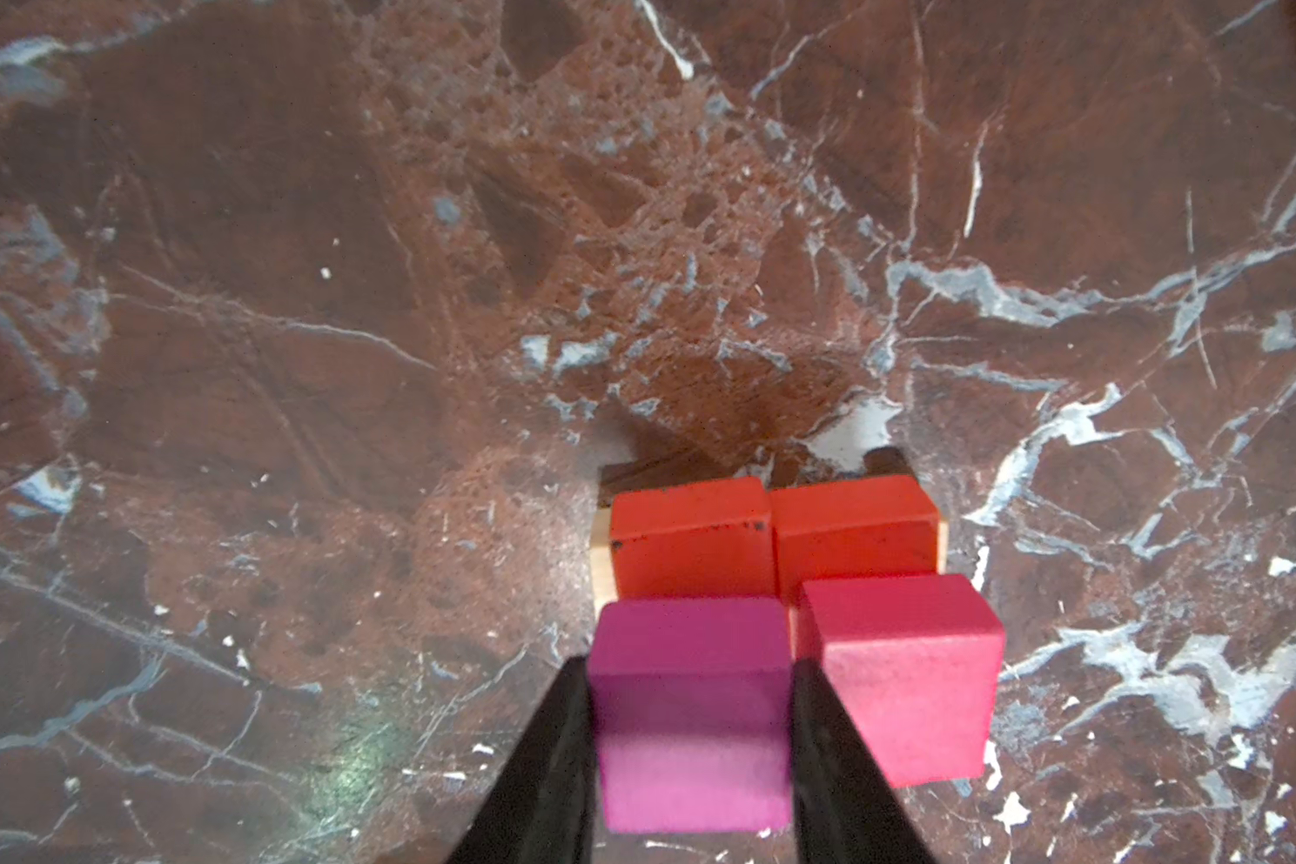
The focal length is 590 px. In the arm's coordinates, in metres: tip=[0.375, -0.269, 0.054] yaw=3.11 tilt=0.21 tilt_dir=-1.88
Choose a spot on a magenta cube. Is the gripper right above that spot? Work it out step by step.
Magenta cube: pixel (686, 709)
Where the gripper would land: (695, 701)
Offset right in the image ≈ -0.002 m
Offset up in the image ≈ 0.006 m
Image right, in the arm's axes = (cos(yaw), sin(yaw)) = (cos(3.11), sin(3.11)) = (-1.000, 0.032)
Image up, in the arm's axes = (-sin(yaw), cos(yaw)) = (-0.032, -1.000)
Move = offset right × image right + offset up × image up = -0.002 × (-1.000, 0.032) + 0.006 × (-0.032, -1.000) = (0.002, -0.006) m
Goal = tip + move = (0.375, -0.269) + (0.002, -0.006) = (0.377, -0.275) m
Length of the move = √(0.002² + (-0.006)²) = 0.006 m
Lined up (within 0.02 m)? 0.006 < 0.02, so yes
